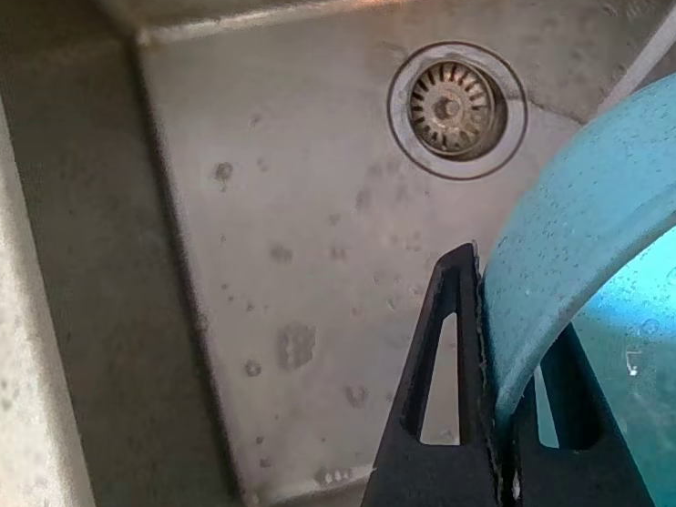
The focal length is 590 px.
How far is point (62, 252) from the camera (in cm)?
27.2
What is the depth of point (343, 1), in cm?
49.2
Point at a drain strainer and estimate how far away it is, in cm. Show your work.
Pixel: (456, 109)
Opposite edges: (388, 111), (526, 111)
Apparent size = 526 − 388 = 138 px
Physical size ≈ 11.7 cm
Distance from the camera = focal length × physical size ÷ apparent size = 590 × 11.7 ÷ 138 = 50.0 cm
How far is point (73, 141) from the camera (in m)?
0.313
